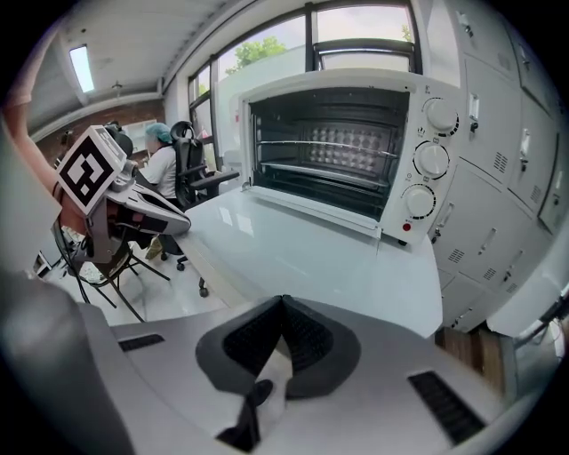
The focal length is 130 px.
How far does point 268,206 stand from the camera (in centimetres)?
34.0

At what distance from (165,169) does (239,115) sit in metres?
0.974

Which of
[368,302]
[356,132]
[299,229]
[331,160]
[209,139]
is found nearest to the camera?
[368,302]

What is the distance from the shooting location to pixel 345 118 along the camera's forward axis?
29.6 cm

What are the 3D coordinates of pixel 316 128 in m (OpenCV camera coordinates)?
(0.108, -0.343, 0.383)

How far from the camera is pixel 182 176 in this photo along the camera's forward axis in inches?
33.22

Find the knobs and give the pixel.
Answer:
(433, 160)

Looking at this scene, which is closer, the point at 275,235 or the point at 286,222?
the point at 275,235

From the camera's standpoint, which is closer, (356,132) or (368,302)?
(368,302)

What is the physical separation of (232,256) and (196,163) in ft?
7.136

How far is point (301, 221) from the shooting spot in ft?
0.925

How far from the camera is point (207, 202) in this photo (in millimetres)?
371

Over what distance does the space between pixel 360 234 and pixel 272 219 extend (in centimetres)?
18.4

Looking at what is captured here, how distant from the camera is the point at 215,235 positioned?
0.241 metres

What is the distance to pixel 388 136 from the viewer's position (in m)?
0.276

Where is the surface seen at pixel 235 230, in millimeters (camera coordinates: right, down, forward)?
(-96, 1, 255)

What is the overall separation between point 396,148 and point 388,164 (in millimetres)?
51

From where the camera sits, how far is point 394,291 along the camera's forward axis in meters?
0.144
